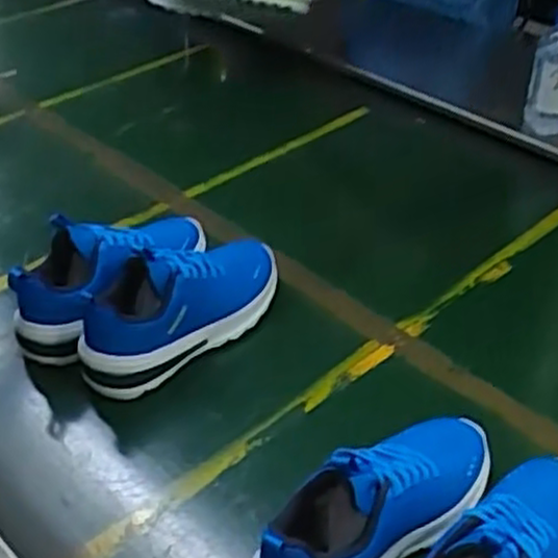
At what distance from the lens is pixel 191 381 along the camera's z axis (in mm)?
778

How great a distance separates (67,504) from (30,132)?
652mm

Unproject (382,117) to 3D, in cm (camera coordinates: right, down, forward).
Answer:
(15.5, -24.2, 118.3)

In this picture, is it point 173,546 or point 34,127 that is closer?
point 173,546

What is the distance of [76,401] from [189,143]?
0.568 meters

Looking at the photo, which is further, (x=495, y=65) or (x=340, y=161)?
(x=495, y=65)

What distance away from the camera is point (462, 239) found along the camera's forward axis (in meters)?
1.174

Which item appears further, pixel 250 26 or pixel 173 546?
pixel 250 26

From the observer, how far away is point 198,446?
0.715m

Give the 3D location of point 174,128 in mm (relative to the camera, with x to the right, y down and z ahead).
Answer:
(-160, -231, 1229)

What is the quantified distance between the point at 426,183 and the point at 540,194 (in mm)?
161

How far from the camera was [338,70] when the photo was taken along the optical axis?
3.919 feet

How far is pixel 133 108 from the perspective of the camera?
121.0cm

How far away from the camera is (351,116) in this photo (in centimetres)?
118.9

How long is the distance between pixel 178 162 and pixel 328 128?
0.843ft

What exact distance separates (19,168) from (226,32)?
461mm

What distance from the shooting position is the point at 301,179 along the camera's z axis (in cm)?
112.1

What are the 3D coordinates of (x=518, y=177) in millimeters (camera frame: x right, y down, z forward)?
(335, -142, 1100)

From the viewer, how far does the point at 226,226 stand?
100.4cm

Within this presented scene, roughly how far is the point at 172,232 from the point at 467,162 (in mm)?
471

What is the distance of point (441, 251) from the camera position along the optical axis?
3.898 ft

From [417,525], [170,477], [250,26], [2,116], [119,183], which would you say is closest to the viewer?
[417,525]

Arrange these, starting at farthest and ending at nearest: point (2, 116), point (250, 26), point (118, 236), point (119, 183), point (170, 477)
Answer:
1. point (250, 26)
2. point (2, 116)
3. point (119, 183)
4. point (118, 236)
5. point (170, 477)
